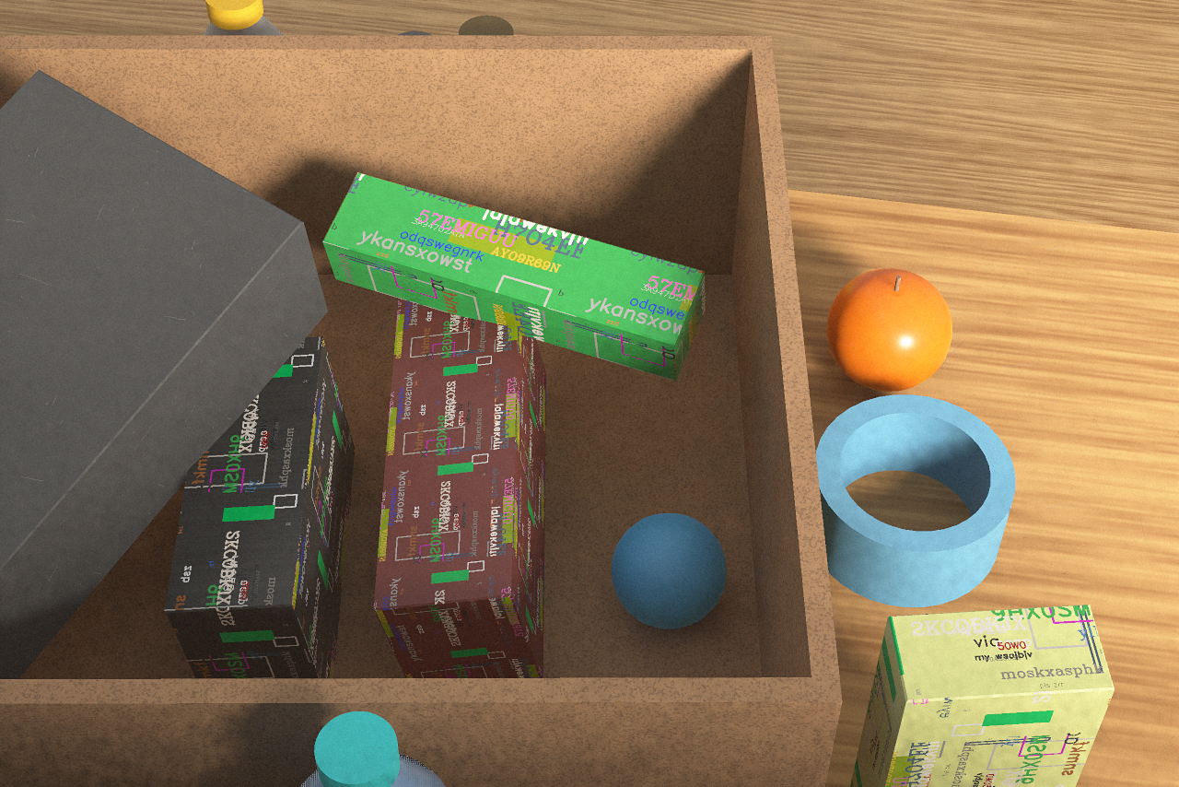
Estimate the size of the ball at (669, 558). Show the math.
True span ≈ 5.6 cm
Edge pixels: (669, 513), (669, 628)
Apparent span = 628 − 513 = 115 px
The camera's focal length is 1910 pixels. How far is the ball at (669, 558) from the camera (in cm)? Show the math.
Depth = focal length × true span / apparent span = 1910 × 5.6 / 115 = 93.0 cm
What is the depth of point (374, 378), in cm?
105.8
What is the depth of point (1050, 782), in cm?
79.0
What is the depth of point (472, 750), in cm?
75.8
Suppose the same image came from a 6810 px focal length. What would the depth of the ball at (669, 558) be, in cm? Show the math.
Depth = focal length × true span / apparent span = 6810 × 5.6 / 115 = 331.6 cm
